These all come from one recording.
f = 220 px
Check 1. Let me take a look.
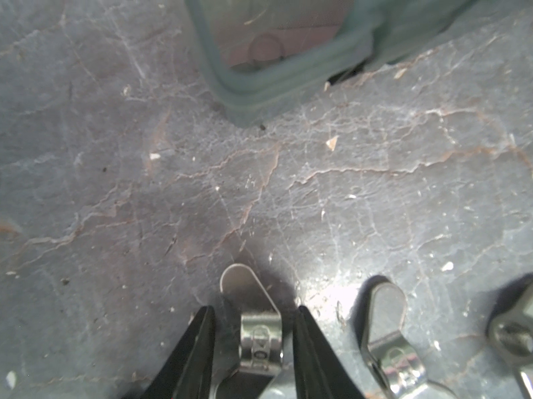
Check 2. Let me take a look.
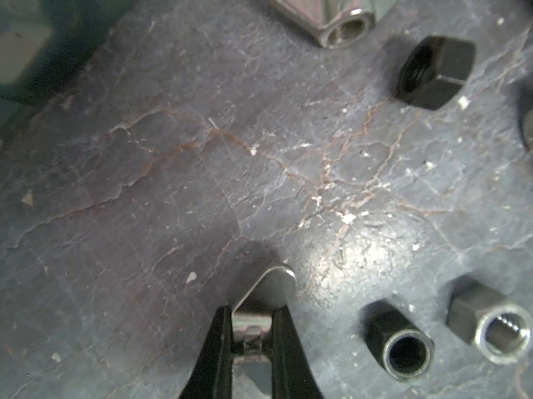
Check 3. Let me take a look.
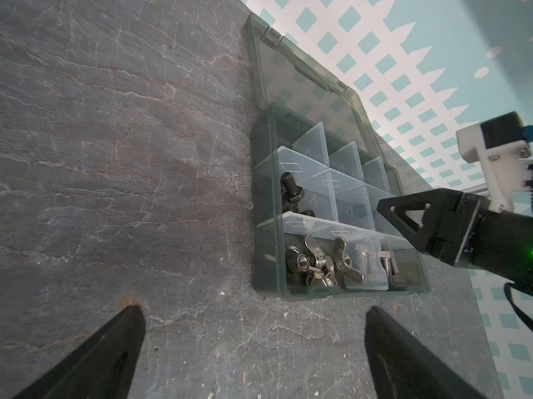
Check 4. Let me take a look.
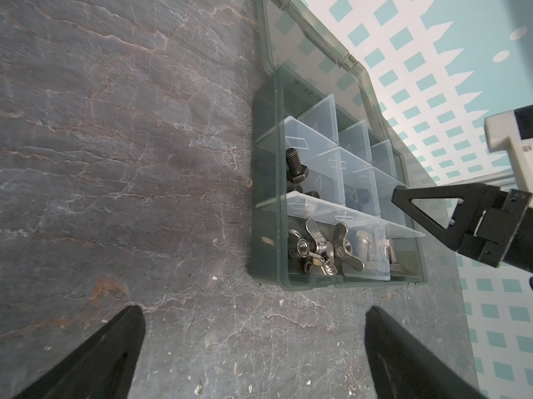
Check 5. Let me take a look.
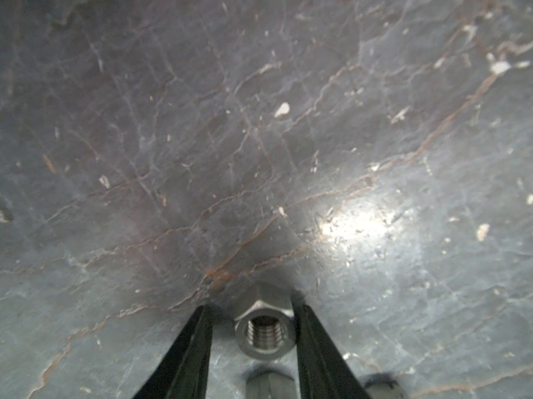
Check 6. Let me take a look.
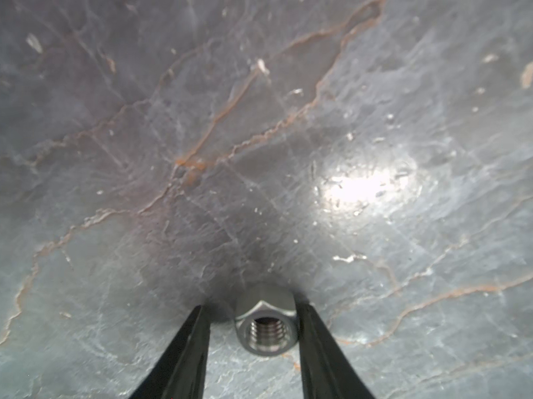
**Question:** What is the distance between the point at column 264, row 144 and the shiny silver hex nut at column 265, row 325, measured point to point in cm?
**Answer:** Approx. 7 centimeters.

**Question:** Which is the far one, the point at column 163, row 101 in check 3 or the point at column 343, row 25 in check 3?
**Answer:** The point at column 343, row 25 in check 3.

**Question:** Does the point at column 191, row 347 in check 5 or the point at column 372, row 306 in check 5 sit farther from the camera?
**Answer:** The point at column 372, row 306 in check 5.

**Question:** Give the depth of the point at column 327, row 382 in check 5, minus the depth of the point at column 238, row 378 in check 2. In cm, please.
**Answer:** -4 centimeters.

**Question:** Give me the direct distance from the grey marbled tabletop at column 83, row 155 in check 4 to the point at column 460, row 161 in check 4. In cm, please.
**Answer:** Approx. 87 centimeters.

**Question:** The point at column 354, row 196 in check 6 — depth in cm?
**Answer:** Approx. 8 centimeters.

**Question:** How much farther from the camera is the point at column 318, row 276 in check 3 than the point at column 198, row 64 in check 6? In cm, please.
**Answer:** 19 centimeters.

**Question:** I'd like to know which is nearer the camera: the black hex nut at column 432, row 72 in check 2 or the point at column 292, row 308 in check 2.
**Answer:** The black hex nut at column 432, row 72 in check 2.

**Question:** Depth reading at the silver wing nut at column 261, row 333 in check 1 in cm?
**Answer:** Approx. 9 centimeters.

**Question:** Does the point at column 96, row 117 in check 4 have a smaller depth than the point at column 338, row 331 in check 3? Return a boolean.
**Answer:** True

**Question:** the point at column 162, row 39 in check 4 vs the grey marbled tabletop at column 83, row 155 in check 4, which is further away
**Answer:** The point at column 162, row 39 in check 4.

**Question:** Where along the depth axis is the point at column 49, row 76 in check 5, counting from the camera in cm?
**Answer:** Approx. 7 centimeters.

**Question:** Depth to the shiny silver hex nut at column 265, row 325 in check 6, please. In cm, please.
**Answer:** Approx. 9 centimeters.

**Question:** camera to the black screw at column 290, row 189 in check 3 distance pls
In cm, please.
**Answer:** Approx. 27 centimeters.

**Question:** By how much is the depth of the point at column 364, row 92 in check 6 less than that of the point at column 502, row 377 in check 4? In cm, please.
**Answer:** 50 centimeters.

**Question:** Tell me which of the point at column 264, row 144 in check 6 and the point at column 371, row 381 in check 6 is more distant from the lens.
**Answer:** The point at column 371, row 381 in check 6.

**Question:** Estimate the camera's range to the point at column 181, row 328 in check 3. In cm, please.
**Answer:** Approx. 17 centimeters.

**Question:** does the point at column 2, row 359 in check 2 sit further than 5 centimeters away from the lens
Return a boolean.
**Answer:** True

